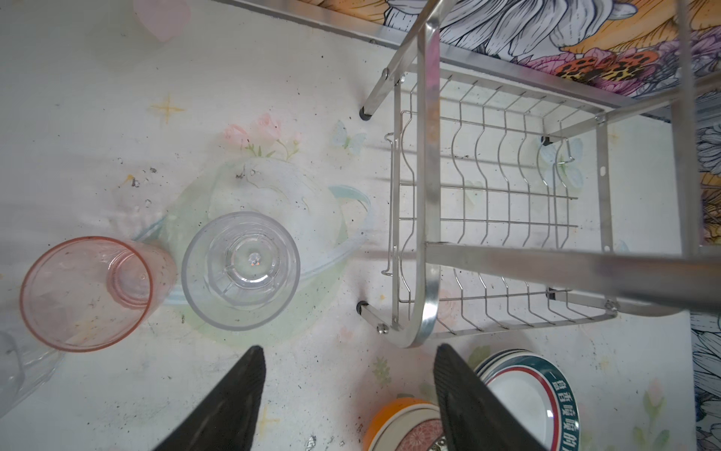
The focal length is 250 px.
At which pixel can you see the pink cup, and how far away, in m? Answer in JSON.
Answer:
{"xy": [87, 292], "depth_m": 0.235}

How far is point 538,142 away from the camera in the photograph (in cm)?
40.9

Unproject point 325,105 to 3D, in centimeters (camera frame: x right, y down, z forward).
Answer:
(-3.2, -12.9, 31.2)

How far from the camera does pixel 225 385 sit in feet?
0.242

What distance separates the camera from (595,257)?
0.079 metres

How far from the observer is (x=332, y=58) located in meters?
0.319

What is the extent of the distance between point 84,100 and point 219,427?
328 millimetres

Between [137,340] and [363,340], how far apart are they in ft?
0.758

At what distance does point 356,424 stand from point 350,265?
6.82 inches

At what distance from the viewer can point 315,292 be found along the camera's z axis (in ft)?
0.965

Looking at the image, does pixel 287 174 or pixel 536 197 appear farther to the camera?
pixel 536 197

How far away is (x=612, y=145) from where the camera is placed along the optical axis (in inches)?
18.16

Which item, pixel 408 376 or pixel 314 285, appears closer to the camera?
pixel 314 285

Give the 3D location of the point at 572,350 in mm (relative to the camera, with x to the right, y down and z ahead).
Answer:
(352, 198, 402)

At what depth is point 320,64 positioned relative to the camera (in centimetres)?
31.4

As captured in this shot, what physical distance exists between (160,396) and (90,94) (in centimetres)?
28.4

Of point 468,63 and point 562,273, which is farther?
point 468,63

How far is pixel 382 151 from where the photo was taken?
1.081 ft
